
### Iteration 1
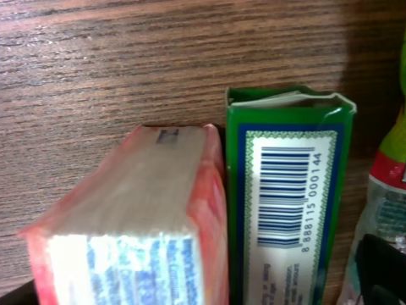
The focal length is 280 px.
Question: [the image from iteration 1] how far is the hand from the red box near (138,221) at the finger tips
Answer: The separation between the fingertips and the red box near (138,221) measures 5.8 cm.

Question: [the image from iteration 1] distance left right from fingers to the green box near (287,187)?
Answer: The lateral move that lines the hand up with the green box near (287,187) is 1.2 cm to the right.


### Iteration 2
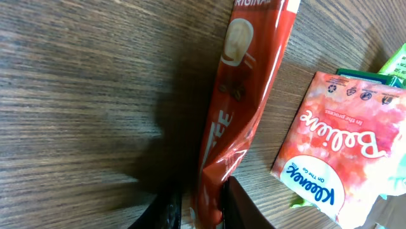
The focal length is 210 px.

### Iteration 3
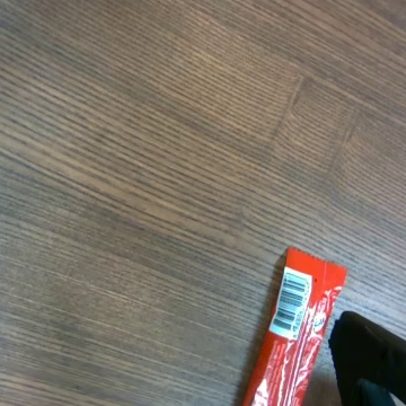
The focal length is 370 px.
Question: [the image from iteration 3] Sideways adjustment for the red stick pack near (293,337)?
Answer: For the fingers to line up with the red stick pack near (293,337), the hand should shift 7.0 cm to the right.

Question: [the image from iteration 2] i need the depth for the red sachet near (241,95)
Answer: The depth of the red sachet near (241,95) is 7.3 cm.

